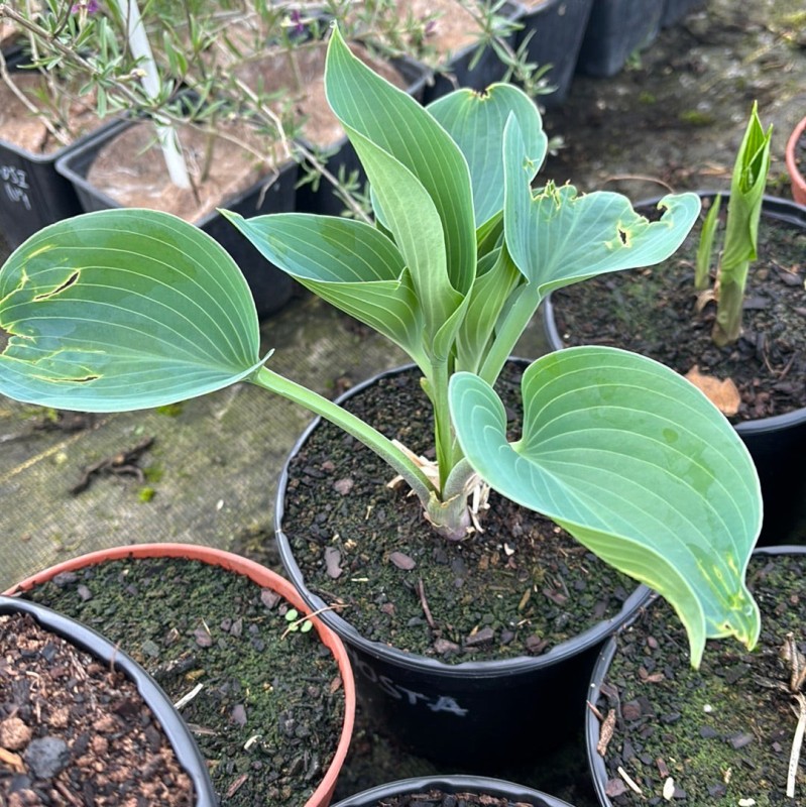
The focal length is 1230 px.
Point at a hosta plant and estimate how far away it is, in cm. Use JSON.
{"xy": [736, 232], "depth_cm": 71.5}
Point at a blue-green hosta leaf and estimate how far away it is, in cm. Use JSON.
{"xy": [628, 477], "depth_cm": 50.4}
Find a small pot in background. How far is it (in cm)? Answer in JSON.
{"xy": [212, 223], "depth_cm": 85.1}
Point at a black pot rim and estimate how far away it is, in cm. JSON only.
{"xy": [423, 660], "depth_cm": 62.1}
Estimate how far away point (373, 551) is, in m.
0.668
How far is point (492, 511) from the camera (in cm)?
67.4
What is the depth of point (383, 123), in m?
0.571
